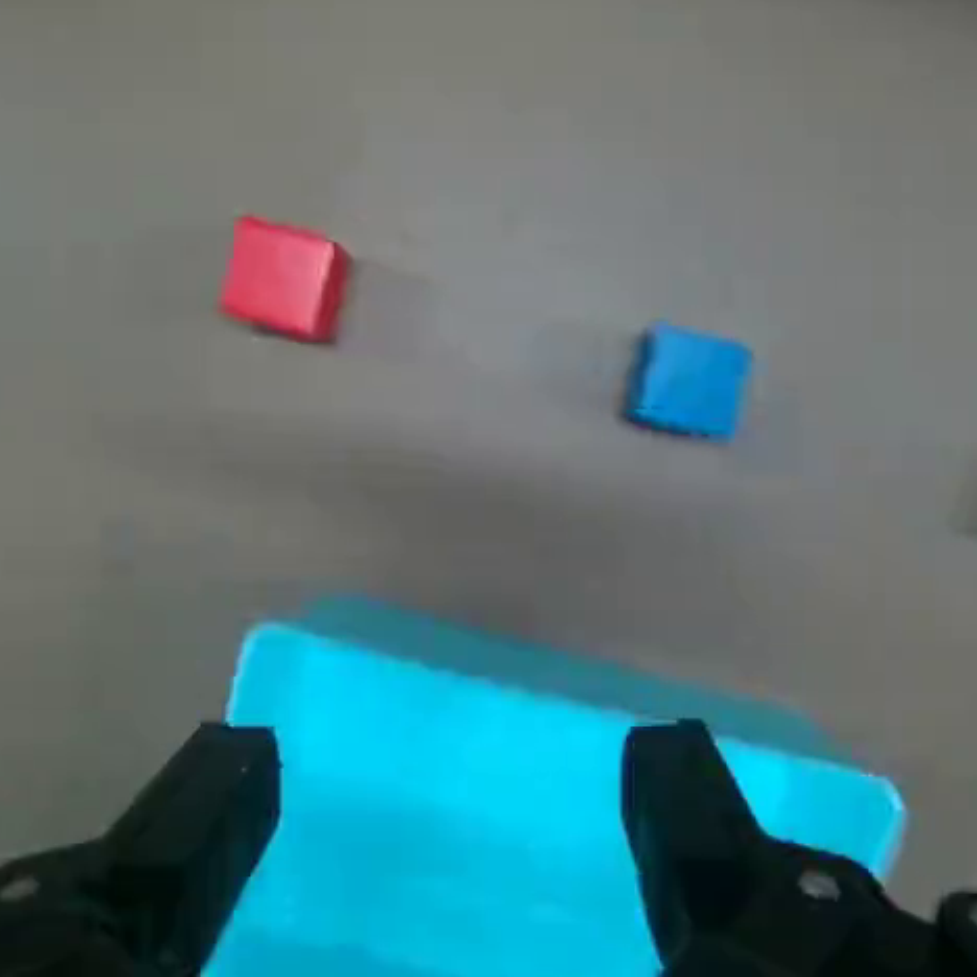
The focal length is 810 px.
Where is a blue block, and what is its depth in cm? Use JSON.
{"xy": [689, 380], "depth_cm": 40.4}
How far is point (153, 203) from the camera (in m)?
0.440
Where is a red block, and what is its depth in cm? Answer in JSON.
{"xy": [284, 278], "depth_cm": 40.1}
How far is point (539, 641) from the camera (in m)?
0.470
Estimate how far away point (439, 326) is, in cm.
44.9
